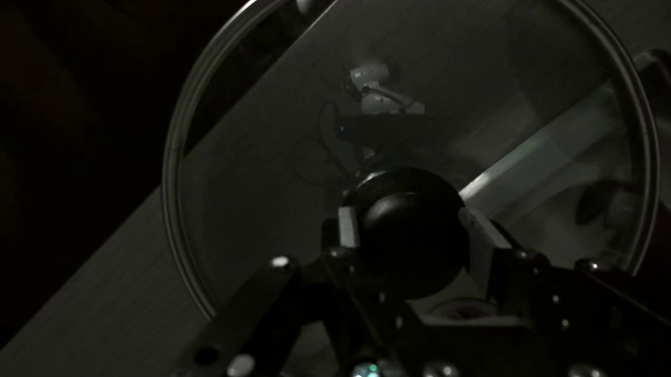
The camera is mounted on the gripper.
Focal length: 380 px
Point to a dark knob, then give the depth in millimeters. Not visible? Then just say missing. (412, 256), 158 mm
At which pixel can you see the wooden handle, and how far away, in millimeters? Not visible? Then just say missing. missing
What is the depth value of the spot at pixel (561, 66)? 194 mm
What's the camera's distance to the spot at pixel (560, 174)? 204 mm
